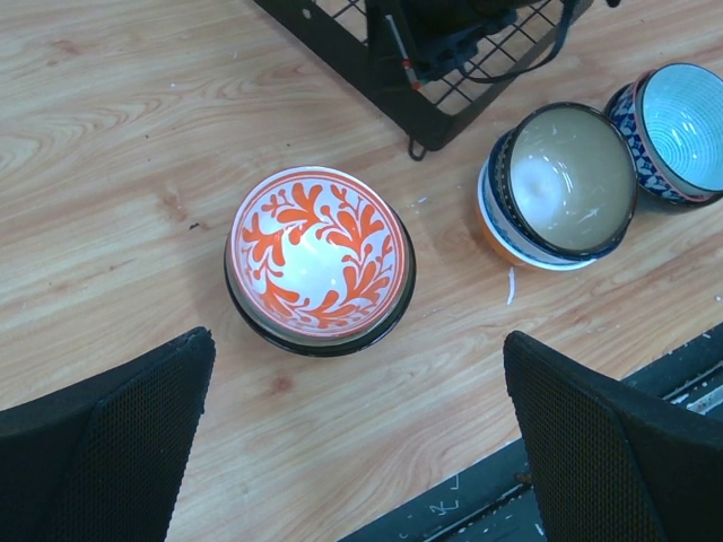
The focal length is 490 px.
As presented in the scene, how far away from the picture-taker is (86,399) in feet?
0.288

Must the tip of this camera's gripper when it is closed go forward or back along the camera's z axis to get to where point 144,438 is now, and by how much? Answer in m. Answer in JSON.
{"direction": "back", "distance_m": 0.047}

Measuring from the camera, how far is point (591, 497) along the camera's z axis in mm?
92

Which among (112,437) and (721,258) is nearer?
(112,437)

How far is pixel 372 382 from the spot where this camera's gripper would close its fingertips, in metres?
0.236

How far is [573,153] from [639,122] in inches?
2.05

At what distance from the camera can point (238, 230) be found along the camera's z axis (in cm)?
30.2

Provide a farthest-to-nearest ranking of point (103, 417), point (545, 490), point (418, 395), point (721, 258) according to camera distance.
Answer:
point (721, 258) > point (418, 395) > point (545, 490) > point (103, 417)

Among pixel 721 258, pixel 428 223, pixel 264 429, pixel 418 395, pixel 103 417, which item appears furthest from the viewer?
pixel 721 258

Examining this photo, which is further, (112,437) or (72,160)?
(72,160)

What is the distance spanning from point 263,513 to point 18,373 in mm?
200

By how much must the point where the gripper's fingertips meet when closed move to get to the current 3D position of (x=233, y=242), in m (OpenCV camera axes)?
(-0.077, -0.038, 0.150)

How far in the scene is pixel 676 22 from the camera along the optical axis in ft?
1.819

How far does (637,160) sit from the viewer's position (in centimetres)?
38.2

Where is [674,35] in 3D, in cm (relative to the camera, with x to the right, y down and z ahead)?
(35.3, -26.5, 54.7)

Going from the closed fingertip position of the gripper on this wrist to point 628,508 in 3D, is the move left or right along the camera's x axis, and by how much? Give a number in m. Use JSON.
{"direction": "right", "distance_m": 0.046}

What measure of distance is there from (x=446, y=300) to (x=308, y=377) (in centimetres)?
12.9

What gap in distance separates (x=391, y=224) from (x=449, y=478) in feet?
0.641

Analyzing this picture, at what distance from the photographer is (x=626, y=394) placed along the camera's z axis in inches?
3.73

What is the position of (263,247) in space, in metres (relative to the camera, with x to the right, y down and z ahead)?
(-0.068, -0.016, 0.339)

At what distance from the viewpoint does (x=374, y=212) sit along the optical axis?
0.341 metres

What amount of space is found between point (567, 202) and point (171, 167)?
328 millimetres

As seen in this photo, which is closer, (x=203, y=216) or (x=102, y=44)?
(x=203, y=216)

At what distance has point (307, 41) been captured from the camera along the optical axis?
459 mm

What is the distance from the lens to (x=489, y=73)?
0.484m

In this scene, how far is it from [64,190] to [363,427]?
0.301m

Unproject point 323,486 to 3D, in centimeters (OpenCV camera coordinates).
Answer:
(-2.7, 15.4, 34.7)
